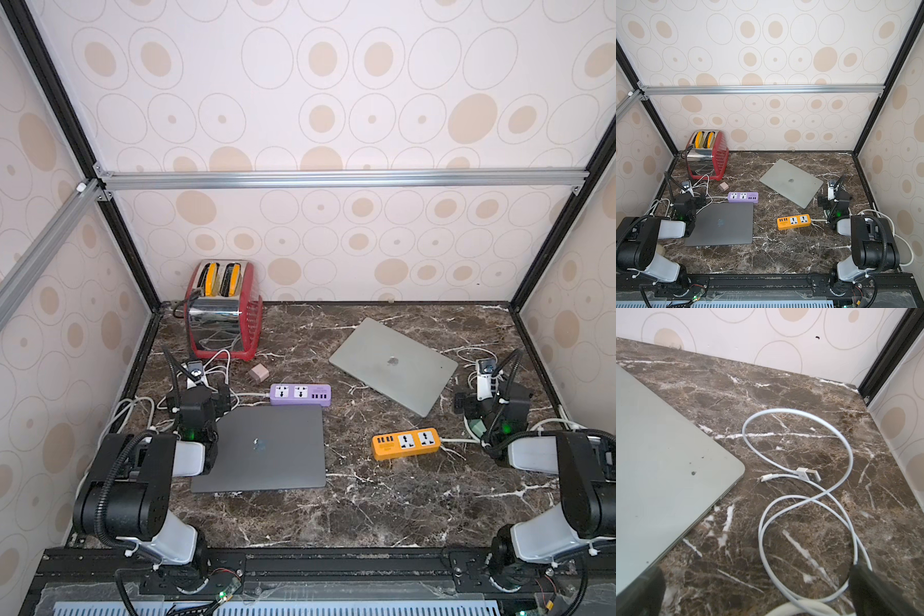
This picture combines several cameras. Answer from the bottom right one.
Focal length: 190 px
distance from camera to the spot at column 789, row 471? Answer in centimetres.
22.8 centimetres
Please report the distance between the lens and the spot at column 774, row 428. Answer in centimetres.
27.2 centimetres
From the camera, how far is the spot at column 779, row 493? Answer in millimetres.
210 millimetres
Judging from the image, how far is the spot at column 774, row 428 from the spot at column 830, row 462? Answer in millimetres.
86 millimetres
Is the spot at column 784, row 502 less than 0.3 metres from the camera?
yes
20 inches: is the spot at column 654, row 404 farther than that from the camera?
no
